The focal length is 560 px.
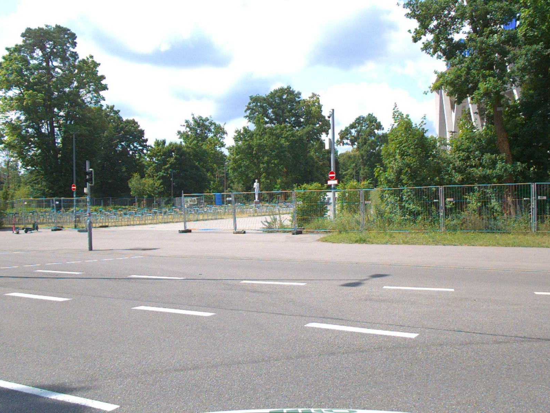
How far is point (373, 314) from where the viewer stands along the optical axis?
7.97 m

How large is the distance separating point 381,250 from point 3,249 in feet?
54.4

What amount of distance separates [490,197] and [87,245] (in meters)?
18.4

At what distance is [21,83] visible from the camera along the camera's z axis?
6119cm

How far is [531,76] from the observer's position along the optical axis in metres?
25.2

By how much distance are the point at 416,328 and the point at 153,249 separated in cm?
1590

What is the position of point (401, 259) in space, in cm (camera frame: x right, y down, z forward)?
(372, 147, 1622)

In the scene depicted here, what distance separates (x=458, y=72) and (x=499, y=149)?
13.0 feet

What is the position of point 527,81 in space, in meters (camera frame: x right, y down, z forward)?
(11.83, -5.61, 25.83)

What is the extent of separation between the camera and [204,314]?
8.08m

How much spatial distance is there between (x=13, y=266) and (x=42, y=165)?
2134 inches

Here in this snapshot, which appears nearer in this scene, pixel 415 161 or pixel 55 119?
pixel 415 161

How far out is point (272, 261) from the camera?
16.6 m

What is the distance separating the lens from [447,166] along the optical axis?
2498 cm

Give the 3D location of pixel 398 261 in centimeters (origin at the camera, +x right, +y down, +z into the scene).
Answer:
(352, 148, 1578)

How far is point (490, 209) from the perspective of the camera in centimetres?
2573

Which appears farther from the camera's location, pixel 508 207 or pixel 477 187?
pixel 477 187

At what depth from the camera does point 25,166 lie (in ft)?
217

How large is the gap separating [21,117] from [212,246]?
49.8 m

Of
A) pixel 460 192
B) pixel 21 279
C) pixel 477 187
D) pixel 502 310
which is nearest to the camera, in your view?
pixel 502 310

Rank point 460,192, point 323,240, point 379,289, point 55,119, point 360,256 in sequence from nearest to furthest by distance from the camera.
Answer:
point 379,289
point 360,256
point 323,240
point 460,192
point 55,119

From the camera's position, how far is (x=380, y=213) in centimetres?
2600

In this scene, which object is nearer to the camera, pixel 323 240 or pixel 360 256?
pixel 360 256
